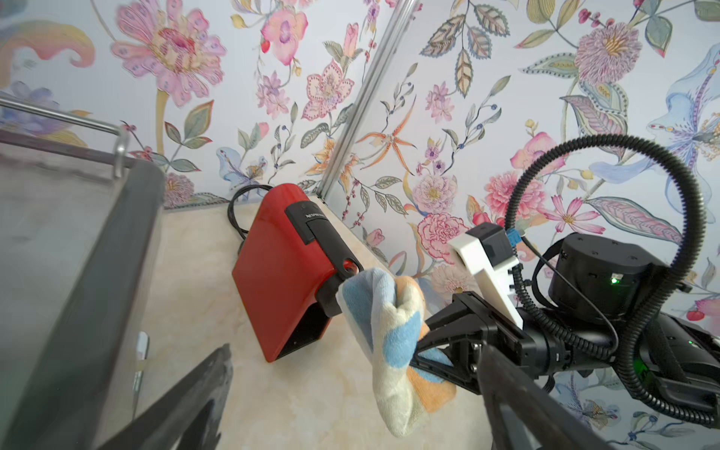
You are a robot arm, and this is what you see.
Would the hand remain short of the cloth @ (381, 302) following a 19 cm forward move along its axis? No.
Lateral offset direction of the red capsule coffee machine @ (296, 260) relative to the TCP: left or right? left
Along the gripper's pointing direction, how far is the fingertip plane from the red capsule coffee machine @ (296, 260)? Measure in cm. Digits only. 22.4
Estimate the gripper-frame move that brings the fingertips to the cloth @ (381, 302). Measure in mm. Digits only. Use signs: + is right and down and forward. +20, +60, +92
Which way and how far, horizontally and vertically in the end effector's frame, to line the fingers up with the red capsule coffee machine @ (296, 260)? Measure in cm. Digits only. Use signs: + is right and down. -8.3, +11.5
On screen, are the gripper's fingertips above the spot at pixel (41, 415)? Yes.
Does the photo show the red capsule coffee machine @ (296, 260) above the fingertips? Yes.
